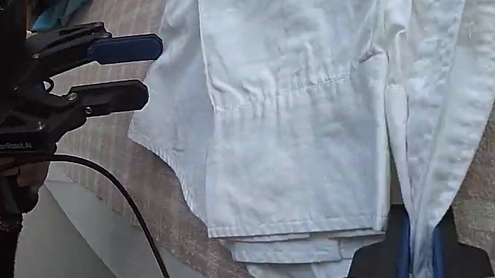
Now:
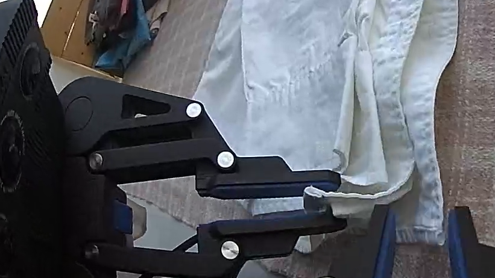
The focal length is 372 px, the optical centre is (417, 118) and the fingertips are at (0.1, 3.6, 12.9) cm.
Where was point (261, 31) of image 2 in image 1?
[226, 7]
